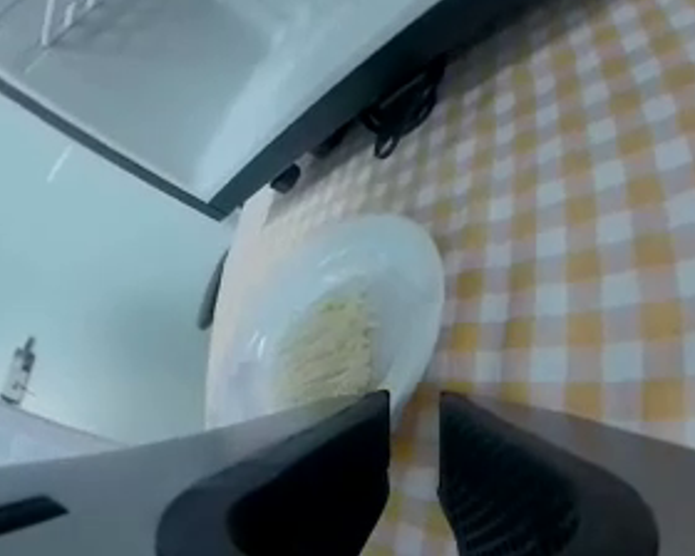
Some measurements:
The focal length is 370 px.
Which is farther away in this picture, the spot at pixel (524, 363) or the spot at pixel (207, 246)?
The spot at pixel (207, 246) sits farther back.

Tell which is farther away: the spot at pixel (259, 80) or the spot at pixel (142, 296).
The spot at pixel (142, 296) is further.

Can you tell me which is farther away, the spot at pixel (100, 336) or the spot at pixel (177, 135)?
The spot at pixel (100, 336), by depth.

